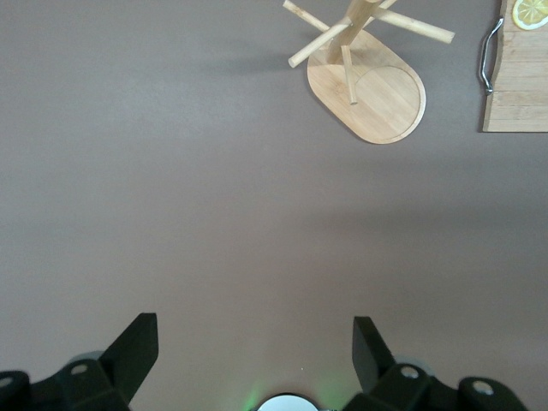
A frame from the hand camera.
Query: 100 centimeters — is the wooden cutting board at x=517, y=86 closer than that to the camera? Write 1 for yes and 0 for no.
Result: 1
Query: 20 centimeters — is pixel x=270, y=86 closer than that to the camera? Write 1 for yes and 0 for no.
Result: 0
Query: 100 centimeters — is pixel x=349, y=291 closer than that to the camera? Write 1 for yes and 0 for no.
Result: 1
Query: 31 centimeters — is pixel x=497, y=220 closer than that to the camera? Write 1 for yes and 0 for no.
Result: 0
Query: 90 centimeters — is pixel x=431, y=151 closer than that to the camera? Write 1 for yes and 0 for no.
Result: 1
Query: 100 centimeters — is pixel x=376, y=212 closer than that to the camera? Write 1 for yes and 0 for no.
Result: 1
